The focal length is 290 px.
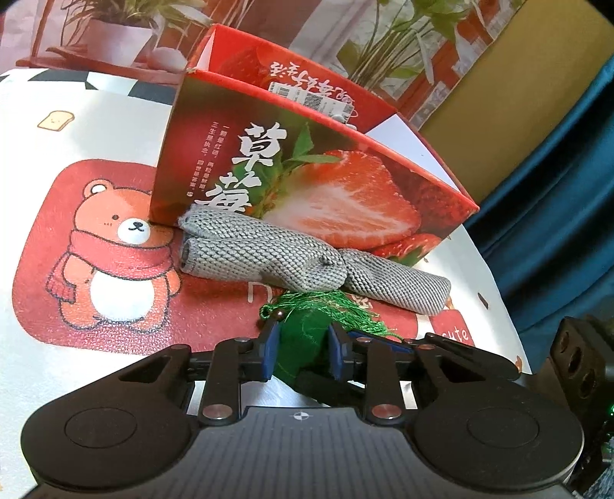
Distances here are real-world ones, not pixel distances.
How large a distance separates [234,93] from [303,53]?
0.42 m

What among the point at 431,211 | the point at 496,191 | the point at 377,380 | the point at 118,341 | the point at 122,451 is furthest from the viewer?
the point at 496,191

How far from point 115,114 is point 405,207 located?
0.33 meters

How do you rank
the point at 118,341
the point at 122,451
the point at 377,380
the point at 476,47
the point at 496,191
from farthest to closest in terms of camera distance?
1. the point at 496,191
2. the point at 476,47
3. the point at 118,341
4. the point at 377,380
5. the point at 122,451

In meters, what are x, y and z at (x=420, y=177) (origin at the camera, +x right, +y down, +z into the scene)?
(0.096, -0.060, 0.209)

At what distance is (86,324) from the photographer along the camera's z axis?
0.13m

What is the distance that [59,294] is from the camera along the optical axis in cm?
12.6

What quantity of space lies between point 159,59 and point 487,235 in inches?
34.43

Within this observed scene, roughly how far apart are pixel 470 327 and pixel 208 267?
35.6 centimetres

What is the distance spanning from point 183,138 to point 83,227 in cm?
10.1

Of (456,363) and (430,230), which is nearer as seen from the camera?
(456,363)

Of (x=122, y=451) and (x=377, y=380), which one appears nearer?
(x=122, y=451)

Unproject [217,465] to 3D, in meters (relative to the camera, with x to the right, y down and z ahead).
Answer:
(-0.016, 0.040, 0.040)

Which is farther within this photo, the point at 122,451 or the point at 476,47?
the point at 476,47

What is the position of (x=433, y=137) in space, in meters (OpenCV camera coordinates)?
(0.332, -0.288, 0.614)

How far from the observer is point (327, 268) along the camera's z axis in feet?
0.77

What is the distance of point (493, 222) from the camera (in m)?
0.64

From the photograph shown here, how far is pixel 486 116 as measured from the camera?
52.8 centimetres

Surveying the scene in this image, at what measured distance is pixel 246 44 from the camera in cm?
26.8

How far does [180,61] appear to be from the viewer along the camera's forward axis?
15.59 inches

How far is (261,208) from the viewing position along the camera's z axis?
206mm

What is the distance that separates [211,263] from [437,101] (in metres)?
0.65

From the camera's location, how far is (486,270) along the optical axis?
51.6cm
